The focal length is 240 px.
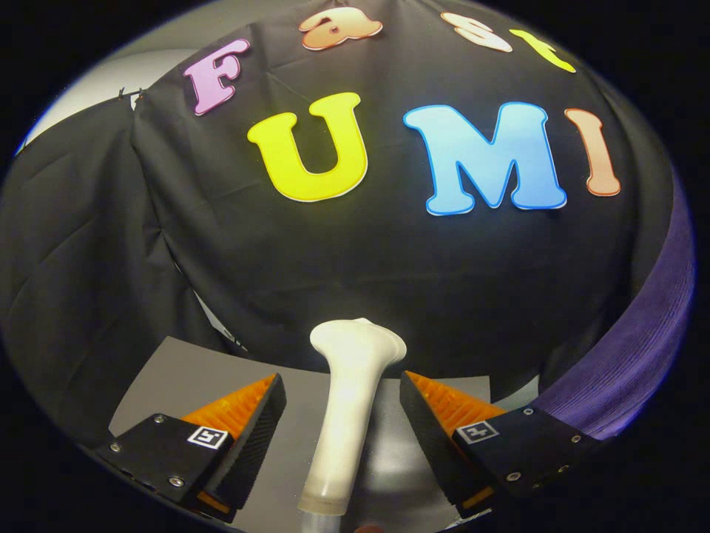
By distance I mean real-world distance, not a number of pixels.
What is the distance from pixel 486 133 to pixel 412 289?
481 millimetres

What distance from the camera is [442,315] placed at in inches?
24.48

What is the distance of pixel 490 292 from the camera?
0.563 m

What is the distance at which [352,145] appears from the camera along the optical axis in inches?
20.09

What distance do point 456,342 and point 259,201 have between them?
737 mm

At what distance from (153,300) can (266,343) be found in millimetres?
464

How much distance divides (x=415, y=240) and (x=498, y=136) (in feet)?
1.191

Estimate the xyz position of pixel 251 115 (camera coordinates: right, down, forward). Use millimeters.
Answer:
(-268, -475, 486)

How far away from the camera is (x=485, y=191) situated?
1.524 feet

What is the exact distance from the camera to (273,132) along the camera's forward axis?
0.514 meters

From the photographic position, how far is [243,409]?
0.091 m

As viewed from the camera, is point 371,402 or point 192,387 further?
point 192,387

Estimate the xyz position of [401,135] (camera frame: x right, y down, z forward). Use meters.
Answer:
(0.111, -0.341, 0.467)

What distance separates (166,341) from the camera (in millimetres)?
359

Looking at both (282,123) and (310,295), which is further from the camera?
(310,295)

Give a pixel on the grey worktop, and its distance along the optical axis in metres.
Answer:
(177, 386), 0.254 metres

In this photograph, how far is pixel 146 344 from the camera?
0.580 meters

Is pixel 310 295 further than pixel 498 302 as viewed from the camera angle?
Yes
